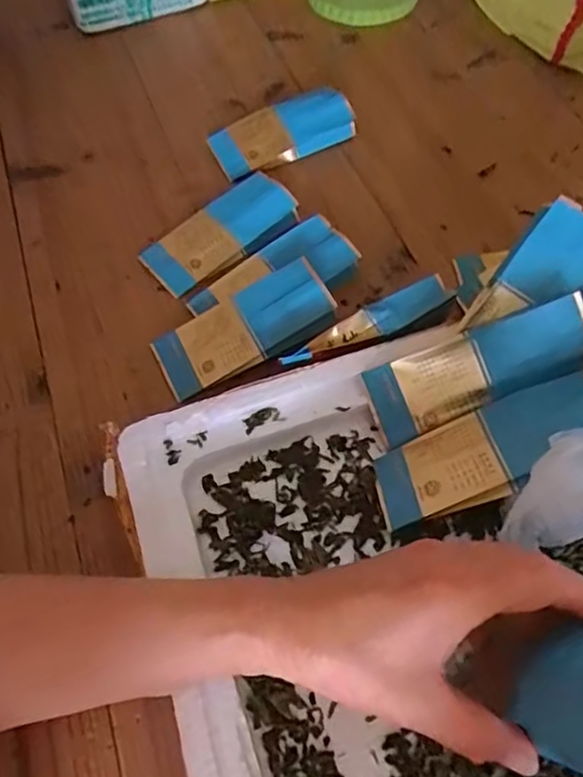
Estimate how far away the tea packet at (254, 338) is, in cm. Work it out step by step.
Edge pixels: (164, 377), (326, 285)
Physical span ≈ 13.2 cm
Span in pixels = √((326 − 164)² + (377 − 285)²) = 186 px
Focal length ≈ 590 px
Distance = focal length × physical span ÷ span in pixels = 590 × 13.2 ÷ 186 = 41.9 cm
